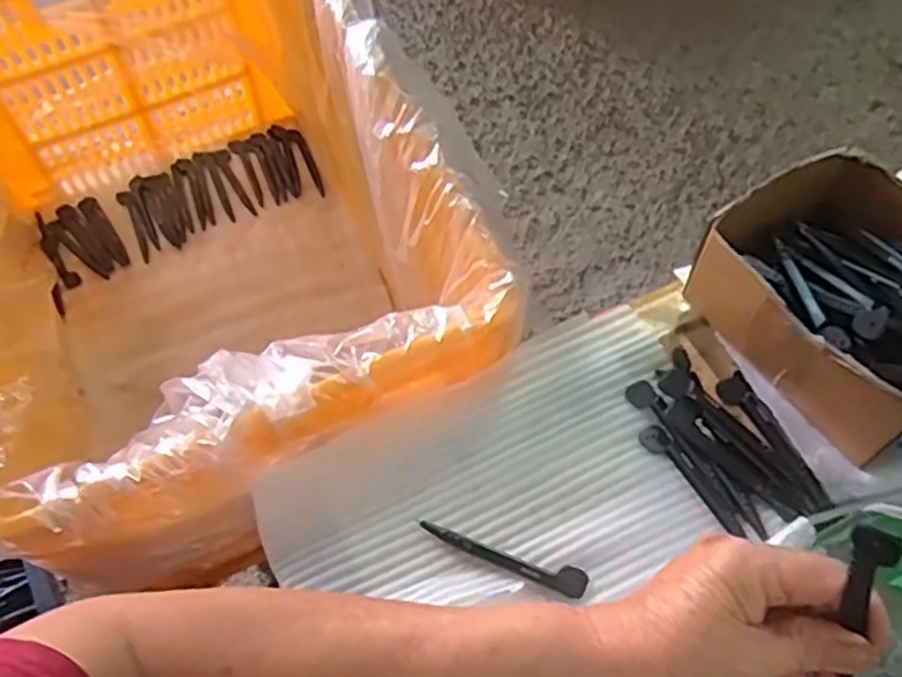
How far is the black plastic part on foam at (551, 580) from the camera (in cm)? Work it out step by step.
Edges: (421, 519), (586, 591)
Actual span ~ 10.3 cm
Apparent span = sqrt((586 - 421)**2 + (591 - 519)**2) = 180 px
Focal length ~ 770 px
Distance from the camera = focal length * actual span / apparent span = 770 * 10.3 / 180 = 44.1 cm
